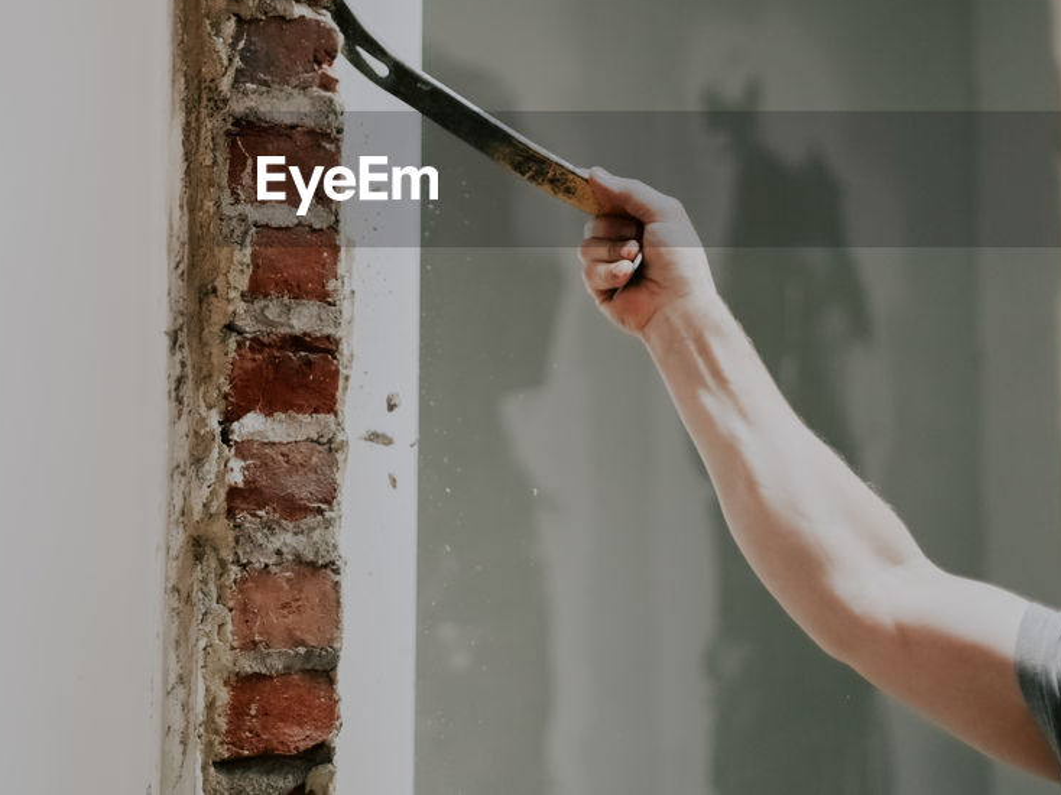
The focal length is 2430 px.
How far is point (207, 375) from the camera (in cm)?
177.9
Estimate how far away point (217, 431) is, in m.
1.768
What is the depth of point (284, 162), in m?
1.800
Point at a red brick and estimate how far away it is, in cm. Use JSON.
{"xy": [284, 375], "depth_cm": 178.9}
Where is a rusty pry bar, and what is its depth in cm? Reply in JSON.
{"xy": [463, 116], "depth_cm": 189.2}
